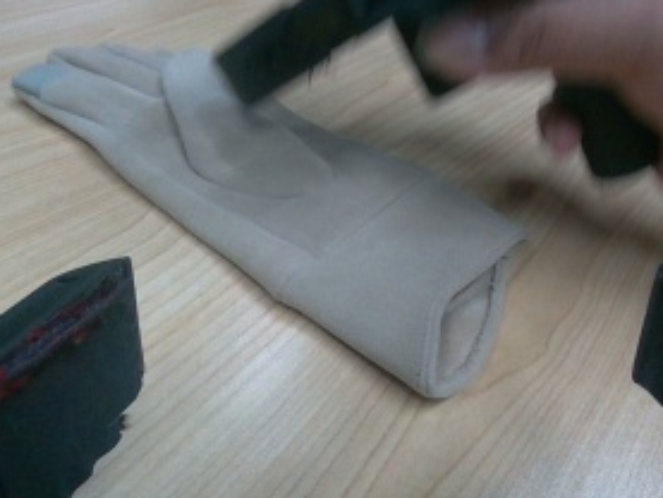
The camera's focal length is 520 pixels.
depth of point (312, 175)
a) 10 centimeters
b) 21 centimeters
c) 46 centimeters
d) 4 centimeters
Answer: b
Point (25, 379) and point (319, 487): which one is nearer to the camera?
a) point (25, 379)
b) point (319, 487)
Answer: a
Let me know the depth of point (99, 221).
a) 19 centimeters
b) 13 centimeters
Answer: a
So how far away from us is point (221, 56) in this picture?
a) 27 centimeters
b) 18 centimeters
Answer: b
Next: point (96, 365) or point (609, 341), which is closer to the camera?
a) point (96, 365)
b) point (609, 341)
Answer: a
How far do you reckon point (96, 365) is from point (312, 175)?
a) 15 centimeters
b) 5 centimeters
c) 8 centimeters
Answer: a
